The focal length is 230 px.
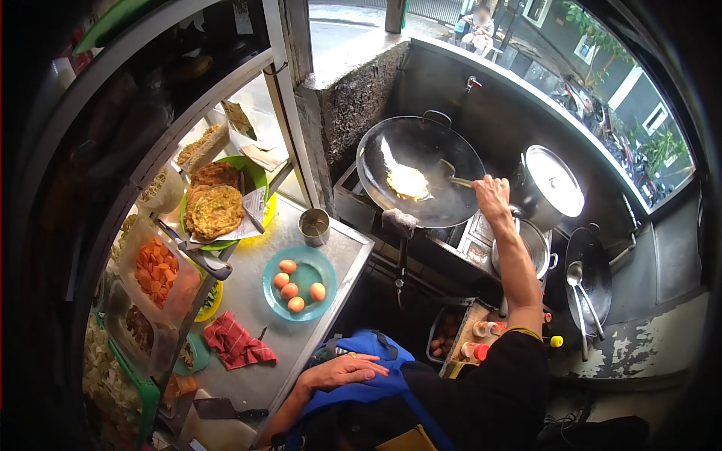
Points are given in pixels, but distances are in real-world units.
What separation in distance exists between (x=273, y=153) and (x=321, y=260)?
0.345 meters

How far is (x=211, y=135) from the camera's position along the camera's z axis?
0.424 metres

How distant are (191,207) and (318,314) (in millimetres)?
434

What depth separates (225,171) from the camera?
433 millimetres

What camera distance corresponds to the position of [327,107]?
21.91 inches

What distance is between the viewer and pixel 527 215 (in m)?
0.696

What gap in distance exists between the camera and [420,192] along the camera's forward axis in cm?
84.7

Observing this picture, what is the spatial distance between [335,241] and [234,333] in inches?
17.10

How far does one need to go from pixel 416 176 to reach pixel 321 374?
29.48 inches

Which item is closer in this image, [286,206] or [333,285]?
[333,285]

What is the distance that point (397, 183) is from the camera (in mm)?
839

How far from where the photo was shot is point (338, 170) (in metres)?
0.826

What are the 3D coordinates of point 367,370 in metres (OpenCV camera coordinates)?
(0.006, 0.250, 0.364)

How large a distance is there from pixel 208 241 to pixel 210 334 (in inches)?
15.46

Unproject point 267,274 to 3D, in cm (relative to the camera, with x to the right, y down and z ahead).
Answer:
(-28.7, 12.5, 63.7)

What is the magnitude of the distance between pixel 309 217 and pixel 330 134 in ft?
0.869

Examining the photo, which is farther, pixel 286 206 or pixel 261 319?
pixel 286 206

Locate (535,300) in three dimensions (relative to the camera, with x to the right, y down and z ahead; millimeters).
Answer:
(307, 122, 319)

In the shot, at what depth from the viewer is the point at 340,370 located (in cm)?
37.3

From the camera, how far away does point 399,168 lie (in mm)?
858
